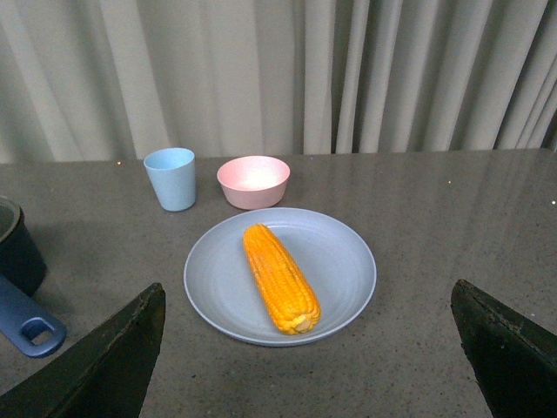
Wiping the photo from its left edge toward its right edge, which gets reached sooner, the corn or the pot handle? the pot handle
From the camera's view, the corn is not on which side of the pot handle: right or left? left
